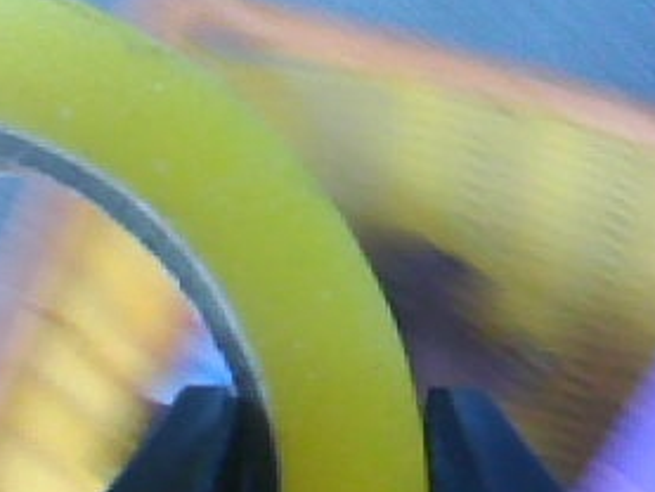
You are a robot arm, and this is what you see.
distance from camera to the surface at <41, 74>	9.6 cm
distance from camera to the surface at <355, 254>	10.1 cm
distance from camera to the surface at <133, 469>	9.1 cm
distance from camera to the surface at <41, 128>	9.6 cm
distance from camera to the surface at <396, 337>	10.1 cm
